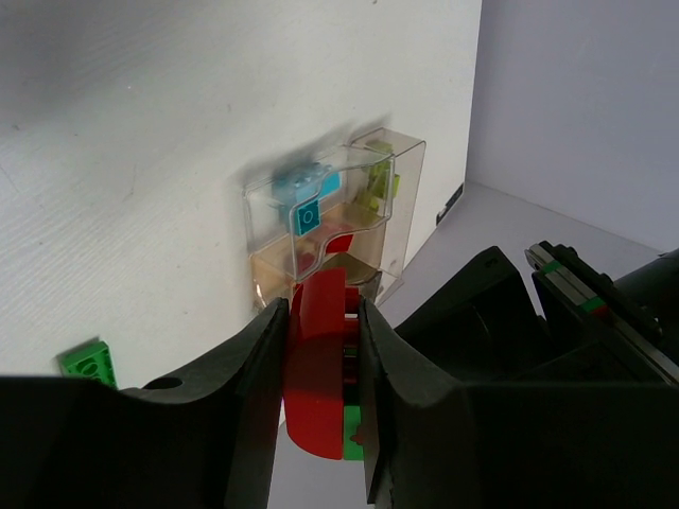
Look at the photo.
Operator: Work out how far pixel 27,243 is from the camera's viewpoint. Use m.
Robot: 0.251 metres
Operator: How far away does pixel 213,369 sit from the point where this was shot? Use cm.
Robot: 8.3 centimetres
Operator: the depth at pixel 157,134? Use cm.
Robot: 28.9 centimetres
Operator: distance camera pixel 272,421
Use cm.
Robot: 10.6 centimetres
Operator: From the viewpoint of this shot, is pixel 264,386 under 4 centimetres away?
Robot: no
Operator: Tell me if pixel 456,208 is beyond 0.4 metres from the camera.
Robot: yes
